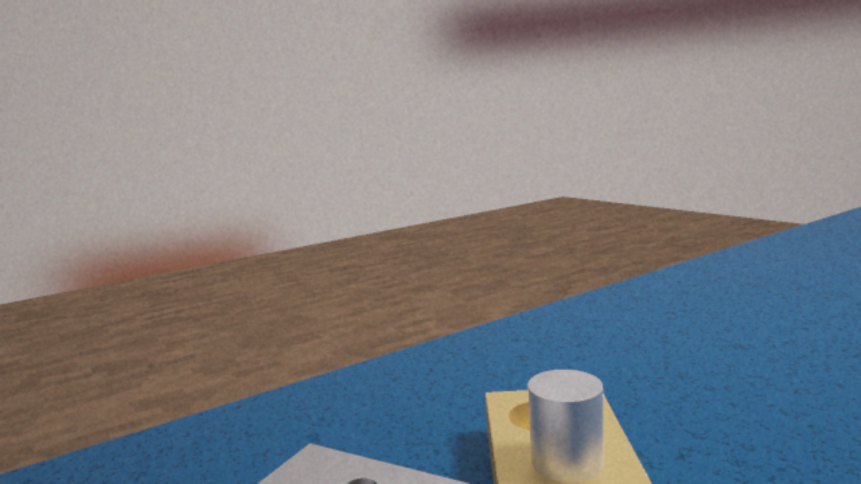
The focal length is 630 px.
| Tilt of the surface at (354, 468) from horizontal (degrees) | 0 |
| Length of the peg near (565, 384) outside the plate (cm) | 3.4 |
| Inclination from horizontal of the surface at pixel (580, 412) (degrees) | 90 |
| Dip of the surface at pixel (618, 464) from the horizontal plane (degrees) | 0 |
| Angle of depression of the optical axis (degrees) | 12 |
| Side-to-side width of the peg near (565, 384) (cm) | 2.9 |
